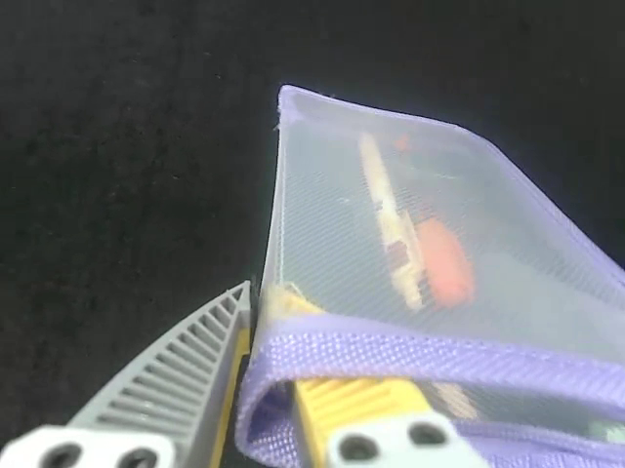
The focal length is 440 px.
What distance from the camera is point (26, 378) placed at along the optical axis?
0.246 metres

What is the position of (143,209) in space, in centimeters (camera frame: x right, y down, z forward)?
(-11.0, -1.7, 28.7)

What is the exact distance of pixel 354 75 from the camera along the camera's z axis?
338 millimetres

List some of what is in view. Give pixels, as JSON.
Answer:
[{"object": "pale pen", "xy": [386, 209]}, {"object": "pouch", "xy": [322, 195]}]

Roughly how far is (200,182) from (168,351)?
0.692ft

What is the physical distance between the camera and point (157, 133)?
30.2 centimetres

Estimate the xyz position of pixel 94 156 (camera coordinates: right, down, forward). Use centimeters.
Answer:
(-14.3, -5.2, 28.9)

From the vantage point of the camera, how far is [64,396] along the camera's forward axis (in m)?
0.249

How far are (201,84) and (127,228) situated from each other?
11.6cm

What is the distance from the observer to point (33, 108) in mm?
289

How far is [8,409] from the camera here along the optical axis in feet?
0.787

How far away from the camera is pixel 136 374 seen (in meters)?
0.093

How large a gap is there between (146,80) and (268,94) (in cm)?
8.4

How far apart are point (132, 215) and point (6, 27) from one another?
0.521 ft

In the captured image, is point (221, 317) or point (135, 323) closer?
point (221, 317)

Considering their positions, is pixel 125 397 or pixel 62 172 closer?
pixel 125 397

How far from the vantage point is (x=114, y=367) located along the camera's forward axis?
0.259 m

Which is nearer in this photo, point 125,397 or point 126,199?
point 125,397
